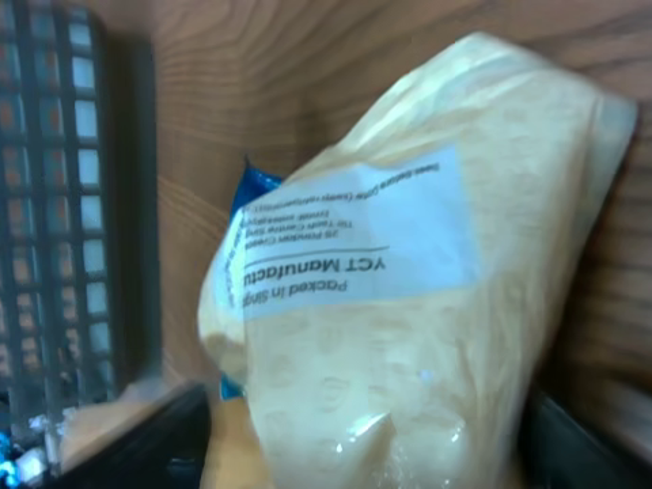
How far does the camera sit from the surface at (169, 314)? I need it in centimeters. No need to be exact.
Around 40 cm
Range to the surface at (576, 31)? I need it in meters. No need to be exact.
Around 0.10 m
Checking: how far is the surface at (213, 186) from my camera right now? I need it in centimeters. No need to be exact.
Around 29 cm
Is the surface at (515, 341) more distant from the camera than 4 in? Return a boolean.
False
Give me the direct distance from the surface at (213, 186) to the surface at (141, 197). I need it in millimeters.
Around 146 mm
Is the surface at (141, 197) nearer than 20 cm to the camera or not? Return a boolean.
False
